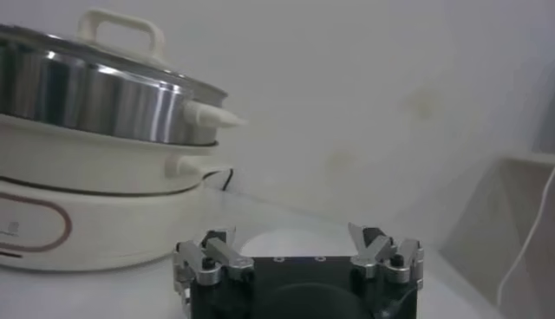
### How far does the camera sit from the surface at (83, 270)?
289 millimeters

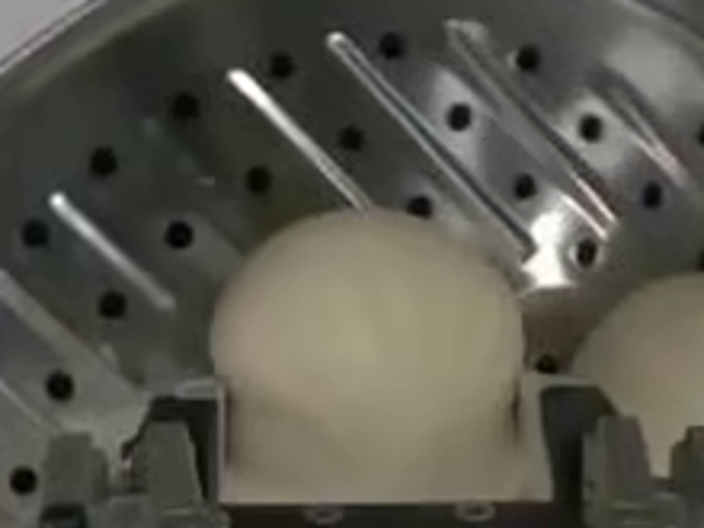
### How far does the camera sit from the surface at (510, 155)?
261 millimeters

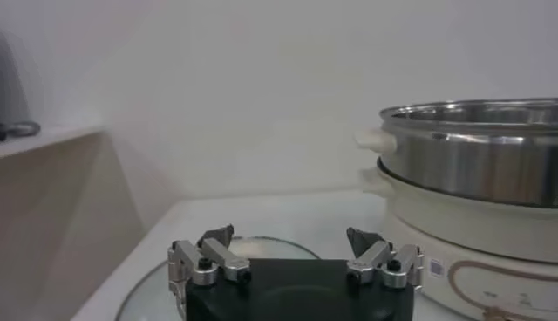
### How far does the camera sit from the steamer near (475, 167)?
270 millimeters

